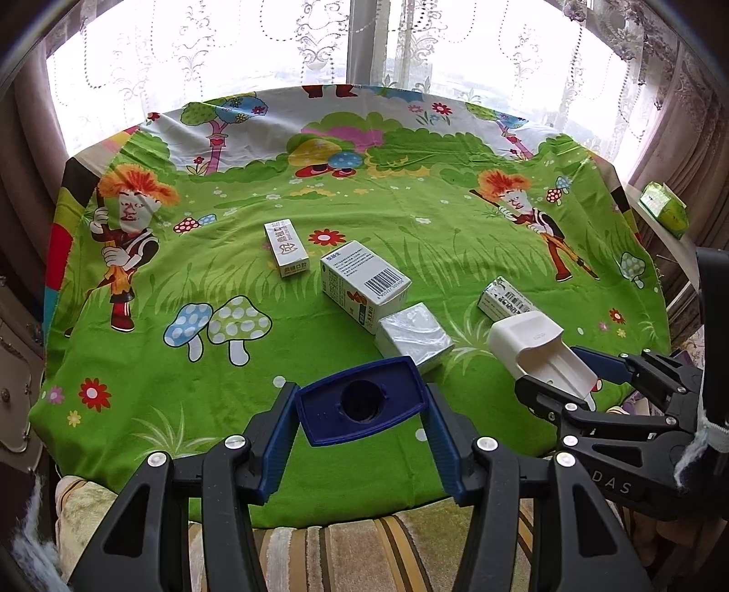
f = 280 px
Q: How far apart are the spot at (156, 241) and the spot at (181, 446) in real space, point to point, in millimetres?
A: Around 264 mm, point to point.
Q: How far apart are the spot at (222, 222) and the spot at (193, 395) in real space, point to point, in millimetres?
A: Around 223 mm, point to point.
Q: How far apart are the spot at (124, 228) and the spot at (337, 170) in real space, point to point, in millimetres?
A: Around 329 mm, point to point.
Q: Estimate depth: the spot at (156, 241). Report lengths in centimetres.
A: I'd say 28.5 cm.
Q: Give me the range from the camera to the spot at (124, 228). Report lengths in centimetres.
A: I'd estimate 25.0 cm.
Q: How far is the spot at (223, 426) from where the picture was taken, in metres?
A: Close to 0.174 m.
